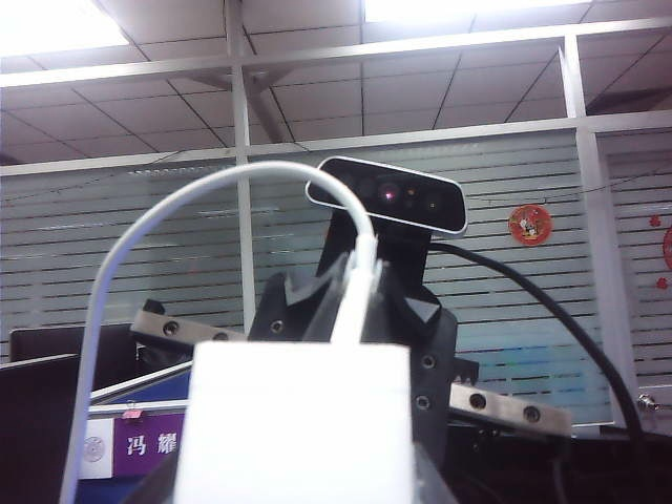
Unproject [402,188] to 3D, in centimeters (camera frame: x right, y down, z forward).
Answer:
(2.4, -2.7, 19.9)

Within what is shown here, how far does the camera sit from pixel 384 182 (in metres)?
0.200

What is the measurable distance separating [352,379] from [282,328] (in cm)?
9.2

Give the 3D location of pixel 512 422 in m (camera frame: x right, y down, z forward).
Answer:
(0.064, 0.065, 0.183)

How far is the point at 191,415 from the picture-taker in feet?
0.275

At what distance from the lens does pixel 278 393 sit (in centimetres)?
8.6

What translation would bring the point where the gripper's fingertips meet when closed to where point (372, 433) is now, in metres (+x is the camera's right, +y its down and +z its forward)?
(0.014, -0.006, -0.010)

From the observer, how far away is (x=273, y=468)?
0.269 ft

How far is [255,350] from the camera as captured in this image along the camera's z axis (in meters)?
0.088

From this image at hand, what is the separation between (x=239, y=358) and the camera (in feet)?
0.288

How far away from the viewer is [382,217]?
0.640 ft

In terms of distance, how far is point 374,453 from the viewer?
8.4 centimetres

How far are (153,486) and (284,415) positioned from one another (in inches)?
1.04

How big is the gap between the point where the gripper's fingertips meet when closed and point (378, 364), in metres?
0.024

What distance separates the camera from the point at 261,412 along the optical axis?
8.5cm

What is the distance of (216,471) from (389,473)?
2.9cm

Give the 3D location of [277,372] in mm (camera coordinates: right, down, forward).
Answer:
(-12, 22, 87)

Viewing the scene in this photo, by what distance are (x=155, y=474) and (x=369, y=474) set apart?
40 mm
